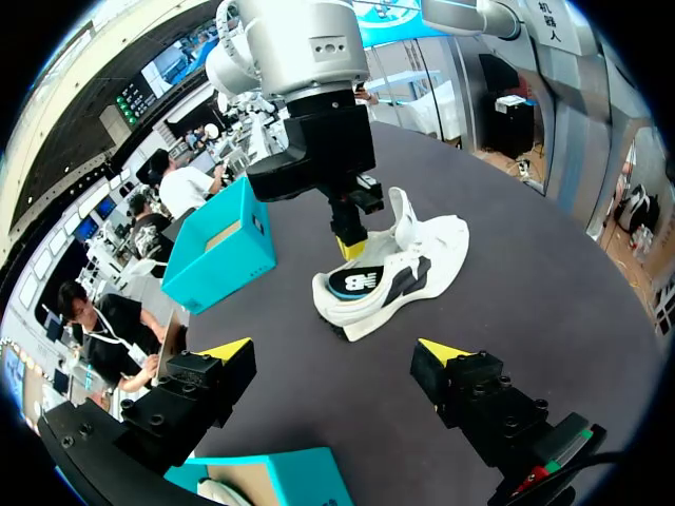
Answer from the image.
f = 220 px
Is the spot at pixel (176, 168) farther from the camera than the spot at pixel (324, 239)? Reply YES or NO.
YES
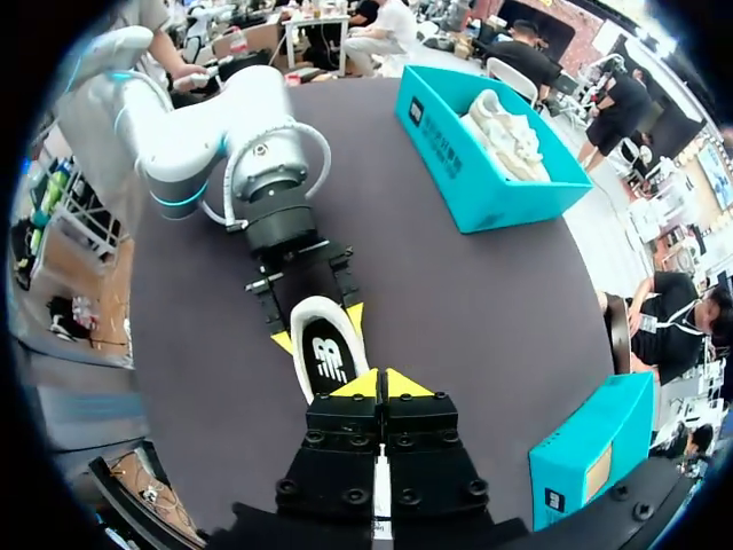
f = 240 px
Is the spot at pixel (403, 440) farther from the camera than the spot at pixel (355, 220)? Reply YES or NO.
NO
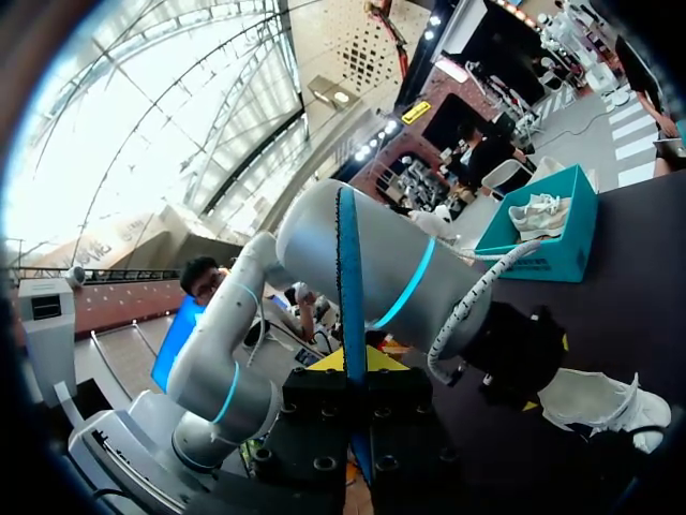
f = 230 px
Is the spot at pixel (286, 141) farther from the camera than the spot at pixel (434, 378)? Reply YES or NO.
YES
